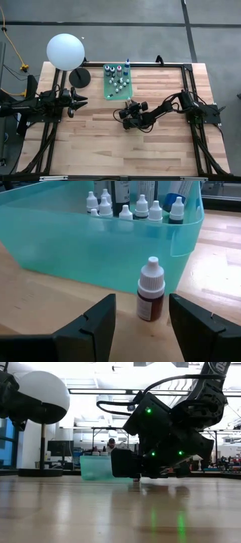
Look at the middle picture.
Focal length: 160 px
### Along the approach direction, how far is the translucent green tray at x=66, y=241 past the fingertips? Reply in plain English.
Roughly 0.037 meters ahead of the tips.

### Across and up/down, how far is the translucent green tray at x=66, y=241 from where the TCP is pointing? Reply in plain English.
That's 0.062 meters to the left and 0.032 meters up.

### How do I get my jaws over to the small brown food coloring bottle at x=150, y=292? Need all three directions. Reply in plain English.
Head 0.003 meters to the right, 0.007 meters up and 0.005 meters back.

